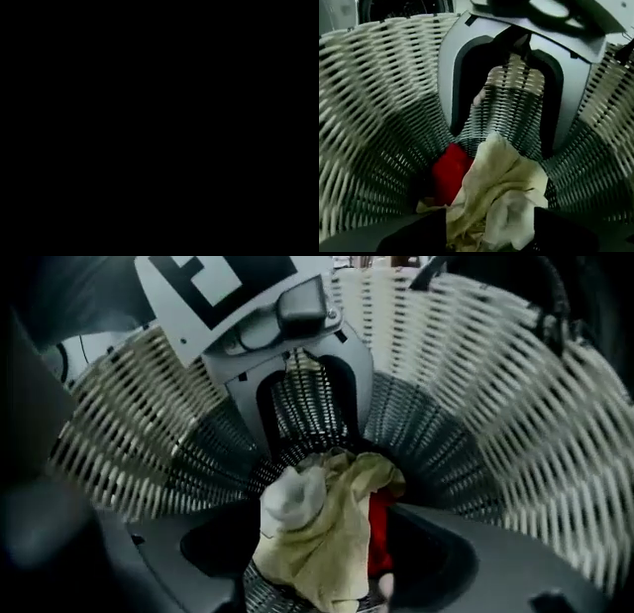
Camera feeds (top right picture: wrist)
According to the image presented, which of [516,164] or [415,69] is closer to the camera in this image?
[415,69]

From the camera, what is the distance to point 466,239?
171mm

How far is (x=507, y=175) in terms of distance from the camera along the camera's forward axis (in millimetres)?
230

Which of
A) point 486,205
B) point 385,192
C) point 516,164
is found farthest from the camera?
point 516,164

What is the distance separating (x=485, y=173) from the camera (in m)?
0.23

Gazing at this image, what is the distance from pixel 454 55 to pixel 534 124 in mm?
193

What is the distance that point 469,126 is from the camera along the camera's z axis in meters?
0.30

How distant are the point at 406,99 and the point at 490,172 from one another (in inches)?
8.19

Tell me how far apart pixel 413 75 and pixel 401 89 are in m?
0.03

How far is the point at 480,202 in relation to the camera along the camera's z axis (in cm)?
20.5

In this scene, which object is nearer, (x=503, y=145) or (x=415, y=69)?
(x=415, y=69)

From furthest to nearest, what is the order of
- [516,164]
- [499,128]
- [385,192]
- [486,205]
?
1. [499,128]
2. [516,164]
3. [486,205]
4. [385,192]

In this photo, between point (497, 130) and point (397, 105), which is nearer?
point (397, 105)

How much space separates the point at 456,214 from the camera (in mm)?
192

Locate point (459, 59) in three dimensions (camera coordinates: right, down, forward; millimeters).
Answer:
(-19, -69, 118)

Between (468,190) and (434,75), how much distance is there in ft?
0.76

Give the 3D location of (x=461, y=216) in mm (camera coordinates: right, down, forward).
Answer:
(-35, 179, 189)

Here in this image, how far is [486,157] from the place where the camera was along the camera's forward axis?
23.7 centimetres

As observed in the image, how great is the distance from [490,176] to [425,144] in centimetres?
15.8

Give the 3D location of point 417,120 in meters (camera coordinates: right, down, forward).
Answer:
(-0.114, -0.013, 0.221)

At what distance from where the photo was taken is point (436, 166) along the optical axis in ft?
0.82

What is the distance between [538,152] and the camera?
23.6cm

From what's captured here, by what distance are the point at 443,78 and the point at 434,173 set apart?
0.21 metres
